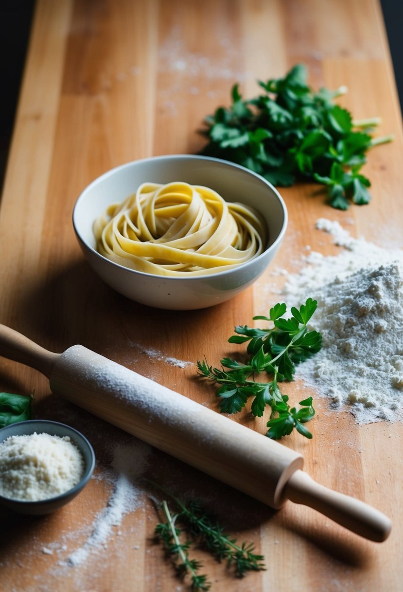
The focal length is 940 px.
<question>Is point (49,453) further back in the scene than point (136,235)? Reply YES or NO.</question>
<answer>NO</answer>
<question>How far is point (130,70) from where the picture was taken, in mm? Number only.</question>
<answer>1061</answer>
<question>I need to know if the fresh fettuccine pasta is closer than 400 mm to the camera. Reply YES or NO.</question>
<answer>NO</answer>
